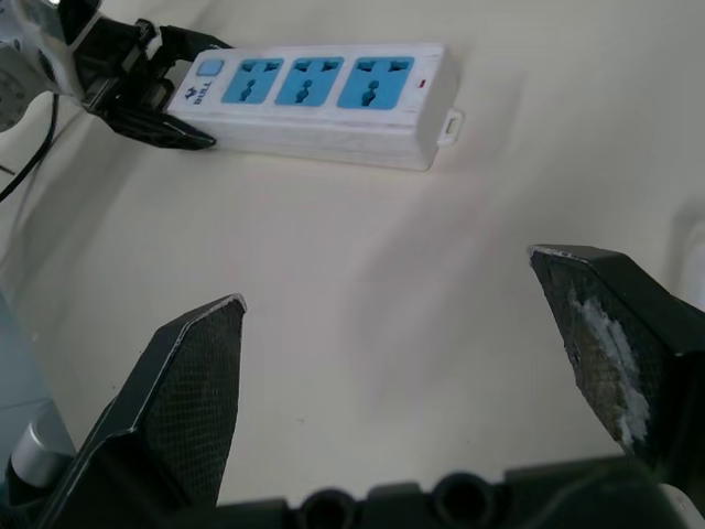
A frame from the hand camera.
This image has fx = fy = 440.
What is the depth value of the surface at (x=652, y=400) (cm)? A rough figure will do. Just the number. 6
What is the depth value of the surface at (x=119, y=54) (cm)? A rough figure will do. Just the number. 28
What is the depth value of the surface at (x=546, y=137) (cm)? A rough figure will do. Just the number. 20
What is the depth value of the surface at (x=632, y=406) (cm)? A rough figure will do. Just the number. 7
